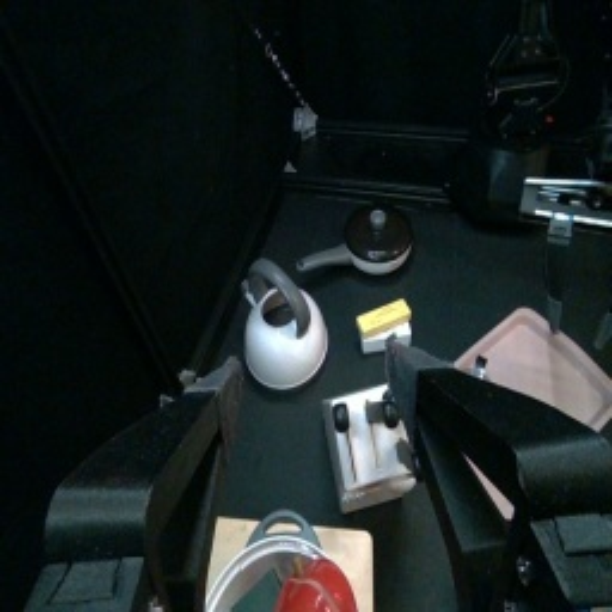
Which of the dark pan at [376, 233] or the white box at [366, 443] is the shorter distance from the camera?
The white box
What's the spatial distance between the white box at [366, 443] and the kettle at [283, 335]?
182 millimeters
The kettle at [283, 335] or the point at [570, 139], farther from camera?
The point at [570, 139]
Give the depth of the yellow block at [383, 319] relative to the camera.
524 millimeters
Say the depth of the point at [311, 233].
683 millimeters
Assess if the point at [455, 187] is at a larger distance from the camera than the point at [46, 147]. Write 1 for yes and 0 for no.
1
